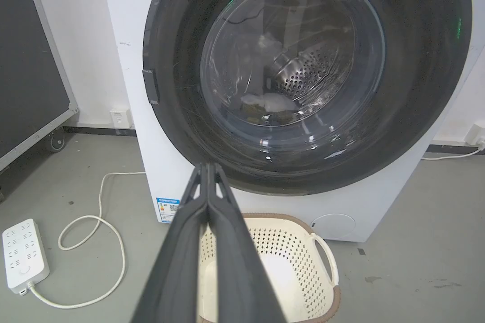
In this gripper camera view, is the power strip too wide to fit between fingers that open to 0.08 metres? Answer: Yes
Which way, left or right, should the power strip be dragged across the image to reach the front-loading machine @ (297, 91)? Answer: Right
In this photo, which way must the front-loading machine @ (297, 91) travel vertically to reach the power strip: up or down? Answer: Down
